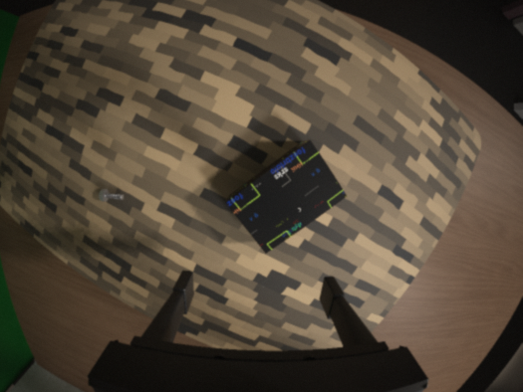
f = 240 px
> How should I move — left/right, up/down — so the gripper aims at the bolt (inches)? Roughly is fine. Just the number. Use signs: + is right and up.
(-6, 2)
> how much the gripper must go left-right, up-down and front-back for touching point (292,62) (inches)? Roughly is fine. Just the number. Positive means right and up and forward.
(1, 7, 4)
> For alignment with point (109,53), how should the TCP move sideways and vertically in the tool frame (inches)? Roughly is fine. Just the number. Positive means right and up.
(-7, 8)
> Give me the in-plane correction for aiming the gripper at point (302,36). Use inches. Roughly is fine. Just the number. Use signs: + is right and up.
(2, 8)
> how far sideways is the box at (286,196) from the tool tip
Use inches. Roughly is fine. Just the number. Use signs: + is right.
1
> How far forward along the gripper's axis does the box sit relative to the gripper's fingertips (inches)? Roughly is fine. Just the number.
3
